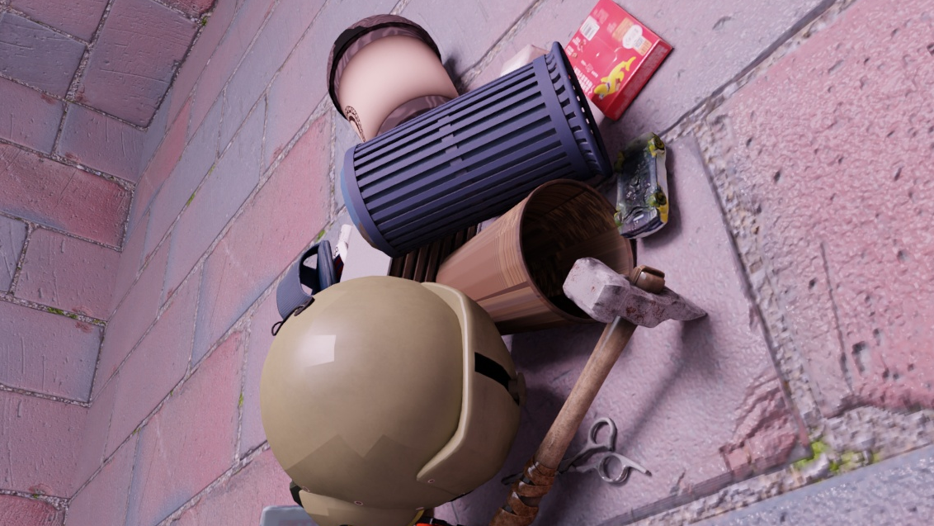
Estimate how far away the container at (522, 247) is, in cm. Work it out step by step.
Opposite edges: (481, 307), (613, 207)
Actual size ~ 16.2 cm
Apparent size = sqrt((613 - 481)**2 + (307 - 207)**2) = 166 px
Focal length ~ 760 px
Distance = focal length * actual size / apparent size = 760 * 16.2 / 166 = 74.2 cm
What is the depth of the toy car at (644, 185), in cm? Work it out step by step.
Opposite edges: (642, 135), (641, 238)
Actual size ~ 9.4 cm
Apparent size = sqrt((642 - 641)**2 + (238 - 135)**2) = 103 px
Distance = focal length * actual size / apparent size = 760 * 9.4 / 103 = 69.4 cm
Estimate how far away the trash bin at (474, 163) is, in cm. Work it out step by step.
Opposite edges: (351, 220), (589, 107)
Actual size ~ 26.8 cm
Apparent size = sqrt((589 - 351)**2 + (220 - 107)**2) = 263 px
Distance = focal length * actual size / apparent size = 760 * 26.8 / 263 = 77.4 cm
